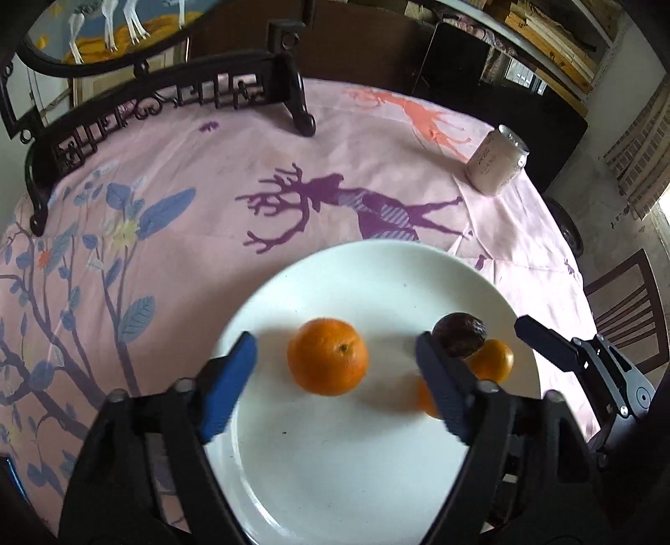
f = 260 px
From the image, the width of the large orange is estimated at 4.6cm.
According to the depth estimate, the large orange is 12.7cm from the camera.
